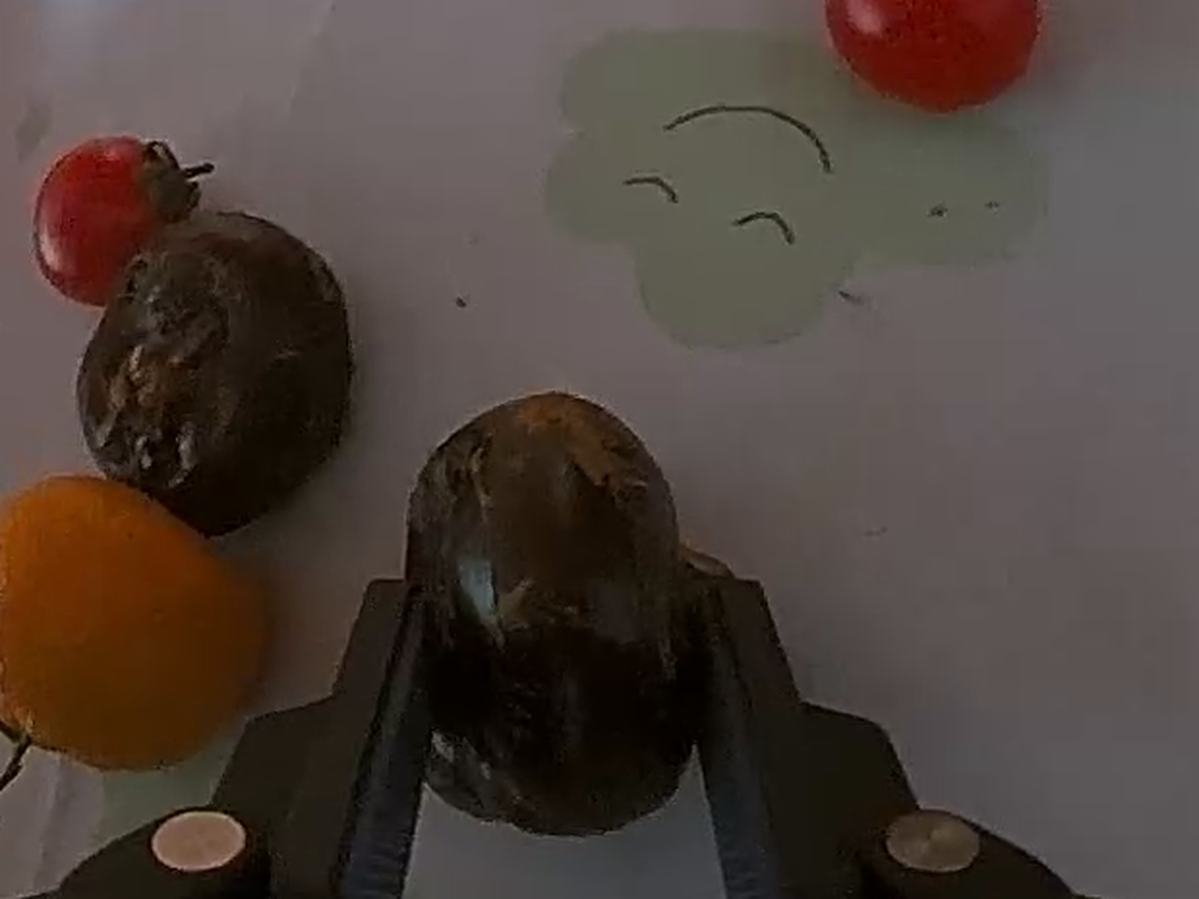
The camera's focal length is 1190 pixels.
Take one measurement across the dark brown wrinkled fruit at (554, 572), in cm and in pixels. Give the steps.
Actual size ≈ 4.4 cm
Edges: (533, 394), (587, 835)
Size in the image = √((587 − 533)² + (835 − 394)²) = 444 px
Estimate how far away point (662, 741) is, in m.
0.11
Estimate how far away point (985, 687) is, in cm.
11.8
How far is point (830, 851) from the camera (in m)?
0.08
